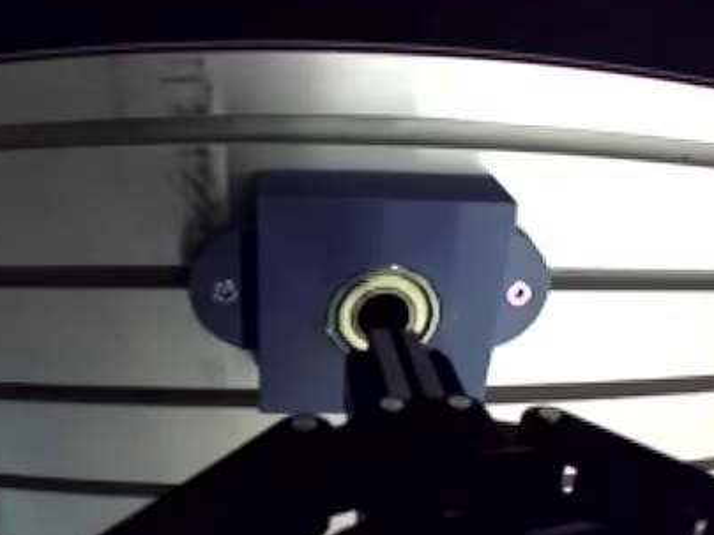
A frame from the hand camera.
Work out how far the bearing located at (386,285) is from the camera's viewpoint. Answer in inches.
7.7 inches

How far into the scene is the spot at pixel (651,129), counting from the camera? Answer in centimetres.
21.1 centimetres

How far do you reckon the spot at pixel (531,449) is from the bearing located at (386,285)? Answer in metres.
0.085 metres

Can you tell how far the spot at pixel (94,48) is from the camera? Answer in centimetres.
18.3 centimetres

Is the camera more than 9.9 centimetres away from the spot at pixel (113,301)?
yes

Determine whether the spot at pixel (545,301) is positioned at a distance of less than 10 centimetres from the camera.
no

